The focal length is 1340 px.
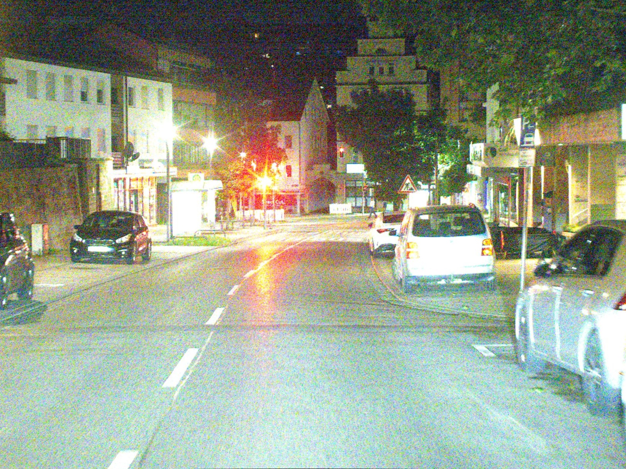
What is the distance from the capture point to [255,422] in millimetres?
9499

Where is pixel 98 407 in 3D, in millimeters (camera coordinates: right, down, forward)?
(-1664, 1328, 10356)

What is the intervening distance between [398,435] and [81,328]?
9.19 metres

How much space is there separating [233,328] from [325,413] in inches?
274

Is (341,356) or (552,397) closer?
(552,397)

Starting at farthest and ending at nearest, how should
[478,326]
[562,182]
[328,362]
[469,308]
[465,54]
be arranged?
[562,182], [465,54], [469,308], [478,326], [328,362]

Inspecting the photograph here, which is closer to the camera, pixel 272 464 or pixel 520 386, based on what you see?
pixel 272 464

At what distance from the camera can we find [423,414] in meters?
9.96

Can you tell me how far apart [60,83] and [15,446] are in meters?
67.3

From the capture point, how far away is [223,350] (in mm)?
14413

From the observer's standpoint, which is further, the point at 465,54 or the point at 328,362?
the point at 465,54

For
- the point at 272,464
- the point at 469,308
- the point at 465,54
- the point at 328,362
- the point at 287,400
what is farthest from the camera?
the point at 465,54

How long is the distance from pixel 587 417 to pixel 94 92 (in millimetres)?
71111

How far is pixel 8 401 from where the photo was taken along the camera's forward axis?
35.1 feet

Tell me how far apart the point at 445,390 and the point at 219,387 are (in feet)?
6.30

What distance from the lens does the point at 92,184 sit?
50.6 metres

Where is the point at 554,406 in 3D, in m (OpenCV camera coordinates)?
(1.88, 1.33, 10.48)

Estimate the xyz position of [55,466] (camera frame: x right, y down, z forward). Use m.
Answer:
(-1.53, 1.37, 7.96)

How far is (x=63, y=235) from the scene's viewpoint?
44.6m

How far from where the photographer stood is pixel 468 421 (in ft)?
32.0

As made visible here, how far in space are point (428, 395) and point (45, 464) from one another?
393 cm

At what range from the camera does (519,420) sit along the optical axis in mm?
9767

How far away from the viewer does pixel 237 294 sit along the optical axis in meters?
23.9
